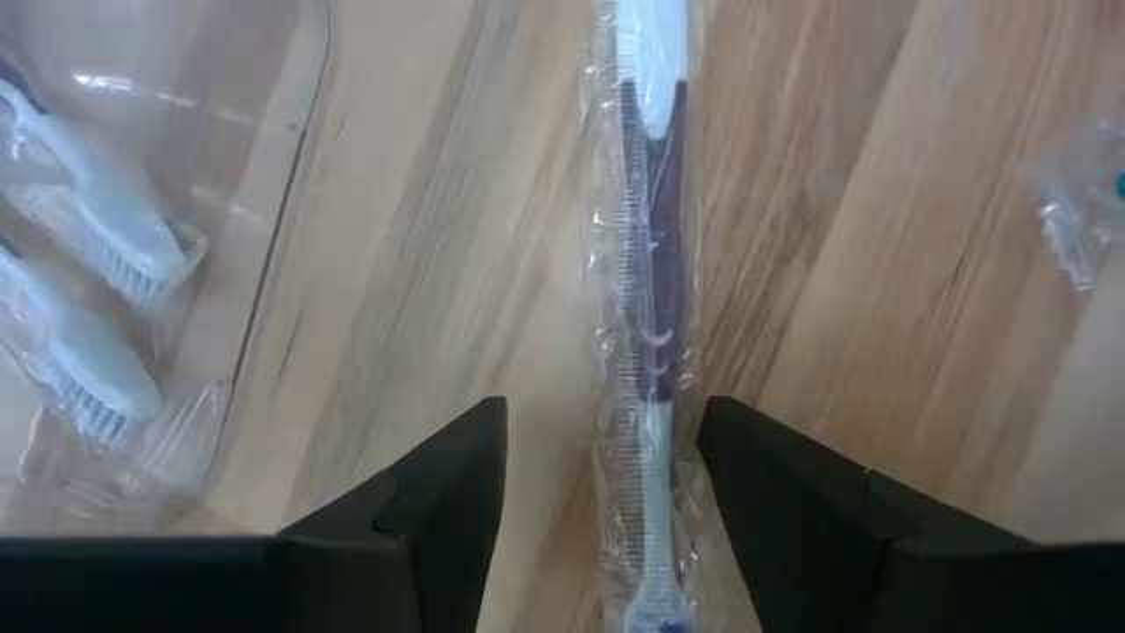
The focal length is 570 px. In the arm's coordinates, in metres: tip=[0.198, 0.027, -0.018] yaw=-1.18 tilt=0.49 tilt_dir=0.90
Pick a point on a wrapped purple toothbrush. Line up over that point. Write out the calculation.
Wrapped purple toothbrush: at (645, 334)
Going straight down, the gripper lands at: (618, 421)
Error right in the picture ≈ 0.007 m
Error up in the picture ≈ 0.017 m
Picture right, in the arm's axes = (cos(yaw), sin(yaw)) = (cos(-1.18), sin(-1.18)) = (0.381, -0.925)
Picture up, in the arm's axes = (-sin(yaw), cos(yaw)) = (0.925, 0.381)
Move = error right * picture right + error up * picture up = 0.007 * (0.381, -0.925) + 0.017 * (0.925, 0.381) = (0.018, 0.000) m
Goal = tip + move = (0.198, 0.027) + (0.018, 0.000) = (0.216, 0.027) m
Distance to move = sqrt(0.018^2 + 0.000^2) = 0.018 m
Already lined up (within 0.02 m)? 0.018 < 0.02, so yes
